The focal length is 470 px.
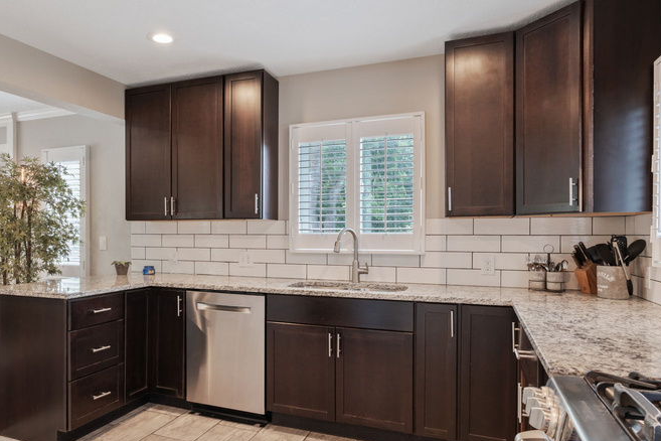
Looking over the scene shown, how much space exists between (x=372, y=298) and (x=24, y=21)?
2590mm

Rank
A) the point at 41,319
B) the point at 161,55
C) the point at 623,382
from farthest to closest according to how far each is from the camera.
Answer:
the point at 161,55 → the point at 41,319 → the point at 623,382

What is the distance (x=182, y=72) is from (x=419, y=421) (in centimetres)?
291

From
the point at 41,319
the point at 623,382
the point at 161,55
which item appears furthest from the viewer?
the point at 161,55

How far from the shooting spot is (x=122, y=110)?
3725 mm

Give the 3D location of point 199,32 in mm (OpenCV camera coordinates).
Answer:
(-813, -1147, 2838)

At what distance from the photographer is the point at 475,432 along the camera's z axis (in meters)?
2.66

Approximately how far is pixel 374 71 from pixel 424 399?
2.24 metres

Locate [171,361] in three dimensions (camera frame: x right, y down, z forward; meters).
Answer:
(-1.15, 1.01, 3.20)

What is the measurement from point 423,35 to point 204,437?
9.32ft

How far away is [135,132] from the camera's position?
371cm

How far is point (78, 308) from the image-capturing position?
265 cm

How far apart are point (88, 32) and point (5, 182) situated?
1.56m

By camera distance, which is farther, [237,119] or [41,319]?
[237,119]

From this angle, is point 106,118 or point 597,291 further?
point 106,118

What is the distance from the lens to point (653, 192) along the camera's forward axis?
2.47 meters

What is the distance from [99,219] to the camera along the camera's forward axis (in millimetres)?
4232

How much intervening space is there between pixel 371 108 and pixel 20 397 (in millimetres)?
3036

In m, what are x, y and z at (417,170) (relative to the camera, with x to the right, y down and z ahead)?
(0.57, -0.34, 3.35)

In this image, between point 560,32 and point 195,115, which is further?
point 195,115

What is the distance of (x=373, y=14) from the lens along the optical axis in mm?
2726

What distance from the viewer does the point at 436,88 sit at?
11.0ft

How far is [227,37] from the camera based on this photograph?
9.62ft
